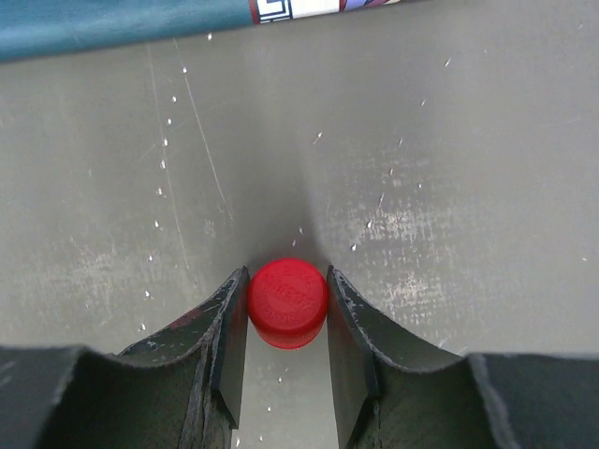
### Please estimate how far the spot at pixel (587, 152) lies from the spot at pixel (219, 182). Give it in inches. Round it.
6 in or so.

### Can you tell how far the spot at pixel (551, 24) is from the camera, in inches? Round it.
Somewhere near 6 in.

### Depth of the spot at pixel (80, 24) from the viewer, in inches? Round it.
Roughly 5 in from the viewpoint.

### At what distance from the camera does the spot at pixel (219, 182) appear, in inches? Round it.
6 in from the camera.

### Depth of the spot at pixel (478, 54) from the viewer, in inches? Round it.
Around 6 in.

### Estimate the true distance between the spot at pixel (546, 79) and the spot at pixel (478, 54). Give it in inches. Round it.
1 in or so.

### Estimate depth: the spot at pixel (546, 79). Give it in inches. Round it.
6 in.

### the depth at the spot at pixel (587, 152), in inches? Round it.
About 6 in.

